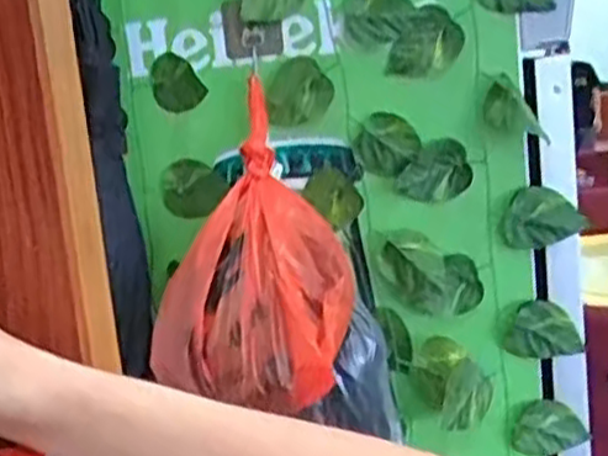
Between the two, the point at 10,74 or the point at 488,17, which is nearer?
the point at 10,74

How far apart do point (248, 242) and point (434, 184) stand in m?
0.22

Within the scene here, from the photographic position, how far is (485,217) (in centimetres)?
93.1

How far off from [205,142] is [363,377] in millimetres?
311

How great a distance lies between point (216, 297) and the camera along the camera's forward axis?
2.734 ft

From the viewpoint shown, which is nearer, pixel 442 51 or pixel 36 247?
pixel 36 247

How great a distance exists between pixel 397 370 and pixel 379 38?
369 millimetres

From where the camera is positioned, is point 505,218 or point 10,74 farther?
point 505,218

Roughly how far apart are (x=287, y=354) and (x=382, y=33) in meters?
0.36

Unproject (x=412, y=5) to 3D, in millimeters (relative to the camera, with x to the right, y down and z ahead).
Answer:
(113, -232, 897)

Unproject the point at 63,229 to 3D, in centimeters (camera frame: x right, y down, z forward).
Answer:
(-11.6, 0.1, 40.7)

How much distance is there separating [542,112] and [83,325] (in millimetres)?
683

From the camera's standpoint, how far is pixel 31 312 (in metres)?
0.41

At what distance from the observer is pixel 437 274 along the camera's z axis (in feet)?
3.06

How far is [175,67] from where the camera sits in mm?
922

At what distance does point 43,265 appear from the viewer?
410 millimetres

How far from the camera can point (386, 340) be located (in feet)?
3.16

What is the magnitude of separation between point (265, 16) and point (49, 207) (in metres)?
0.57

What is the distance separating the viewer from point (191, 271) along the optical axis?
857 mm

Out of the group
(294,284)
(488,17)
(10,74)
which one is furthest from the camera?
(488,17)

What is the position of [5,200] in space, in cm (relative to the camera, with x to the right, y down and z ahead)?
(-14.2, -1.3, 40.1)

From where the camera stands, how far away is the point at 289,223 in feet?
2.77

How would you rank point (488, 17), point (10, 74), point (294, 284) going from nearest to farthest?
1. point (10, 74)
2. point (294, 284)
3. point (488, 17)
